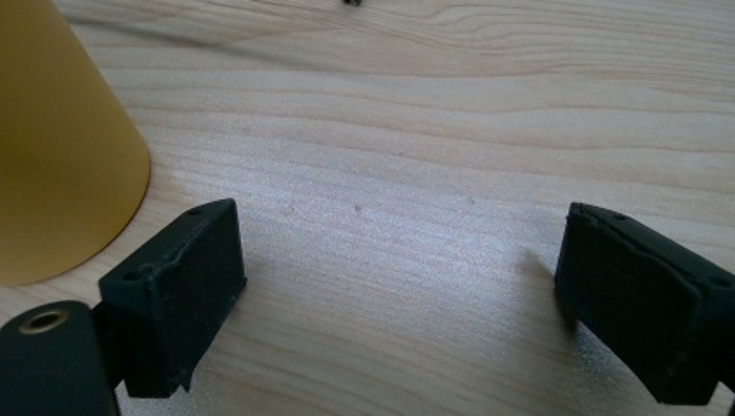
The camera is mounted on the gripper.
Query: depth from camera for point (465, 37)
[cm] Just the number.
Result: 14.2
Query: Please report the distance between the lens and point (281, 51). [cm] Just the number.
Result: 13.9
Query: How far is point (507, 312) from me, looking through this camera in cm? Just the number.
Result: 9.6
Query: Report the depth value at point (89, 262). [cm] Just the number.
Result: 10.2
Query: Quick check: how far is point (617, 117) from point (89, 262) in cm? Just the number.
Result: 16.7
